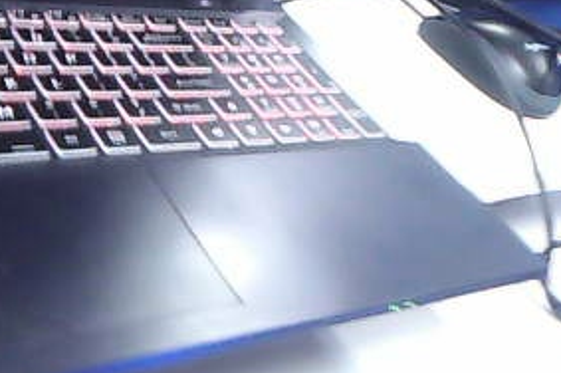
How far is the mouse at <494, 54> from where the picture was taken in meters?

0.544 m

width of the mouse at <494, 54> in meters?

0.044 m

